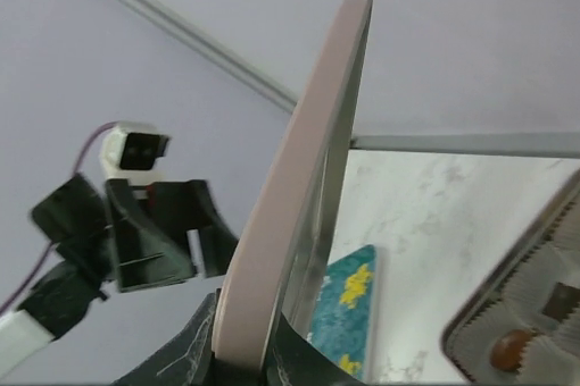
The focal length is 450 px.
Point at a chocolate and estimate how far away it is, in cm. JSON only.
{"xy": [568, 298], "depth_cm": 31.5}
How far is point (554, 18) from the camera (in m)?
0.305
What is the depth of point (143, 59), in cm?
77.7
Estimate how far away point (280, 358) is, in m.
0.088
